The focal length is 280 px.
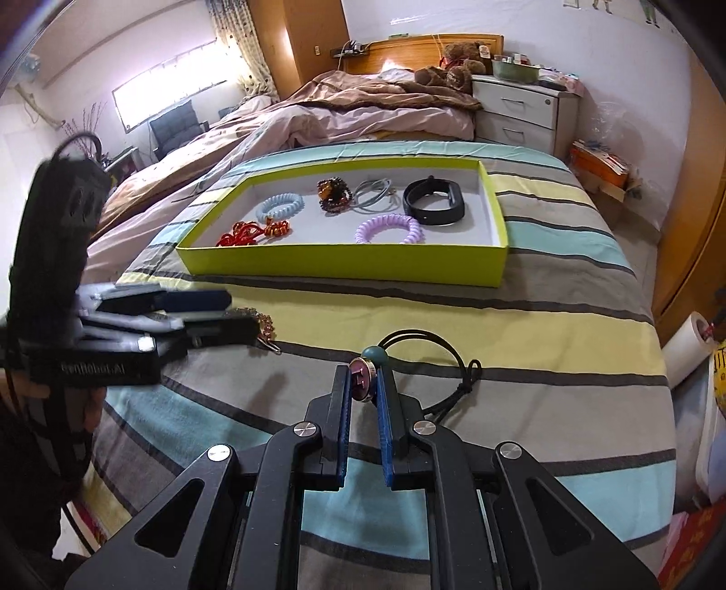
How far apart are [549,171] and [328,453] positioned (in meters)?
0.393

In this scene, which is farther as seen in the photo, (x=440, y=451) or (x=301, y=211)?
(x=301, y=211)

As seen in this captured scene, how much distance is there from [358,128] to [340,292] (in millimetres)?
856

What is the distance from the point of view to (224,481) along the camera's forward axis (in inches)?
2.05

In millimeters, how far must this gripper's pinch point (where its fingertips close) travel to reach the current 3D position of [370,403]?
17

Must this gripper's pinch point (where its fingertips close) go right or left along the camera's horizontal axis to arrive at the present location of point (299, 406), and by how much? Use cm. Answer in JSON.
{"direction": "left", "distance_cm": 3.5}

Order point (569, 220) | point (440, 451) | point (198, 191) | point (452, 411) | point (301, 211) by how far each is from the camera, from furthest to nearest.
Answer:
point (198, 191)
point (301, 211)
point (569, 220)
point (452, 411)
point (440, 451)

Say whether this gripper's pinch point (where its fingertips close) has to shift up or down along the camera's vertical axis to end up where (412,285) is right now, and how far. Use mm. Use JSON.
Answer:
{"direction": "up", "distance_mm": 50}

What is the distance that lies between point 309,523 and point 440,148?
1.412ft

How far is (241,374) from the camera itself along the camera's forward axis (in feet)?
0.533

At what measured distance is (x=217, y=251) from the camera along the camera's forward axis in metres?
0.205

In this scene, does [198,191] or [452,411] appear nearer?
[452,411]

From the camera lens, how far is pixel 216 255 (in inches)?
8.22

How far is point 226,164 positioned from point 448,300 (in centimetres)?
69.9

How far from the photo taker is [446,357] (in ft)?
0.486

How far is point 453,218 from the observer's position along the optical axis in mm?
216

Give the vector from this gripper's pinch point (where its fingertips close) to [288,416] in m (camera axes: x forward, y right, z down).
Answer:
(0.010, -0.040, 0.024)

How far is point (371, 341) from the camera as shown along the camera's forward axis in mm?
163

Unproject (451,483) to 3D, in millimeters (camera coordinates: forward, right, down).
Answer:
(53, 21, 42)

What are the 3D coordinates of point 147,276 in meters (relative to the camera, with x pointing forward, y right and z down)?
(0.262, -0.256, -0.034)

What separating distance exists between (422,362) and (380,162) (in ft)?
0.718

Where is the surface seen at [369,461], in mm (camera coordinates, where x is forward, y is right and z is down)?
(117, 4, 74)

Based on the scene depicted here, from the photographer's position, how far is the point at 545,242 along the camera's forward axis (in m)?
0.191

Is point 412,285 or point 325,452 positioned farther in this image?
point 412,285

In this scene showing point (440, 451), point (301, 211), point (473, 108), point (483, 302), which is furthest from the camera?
point (473, 108)

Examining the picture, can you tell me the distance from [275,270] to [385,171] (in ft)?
0.529

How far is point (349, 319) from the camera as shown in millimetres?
177
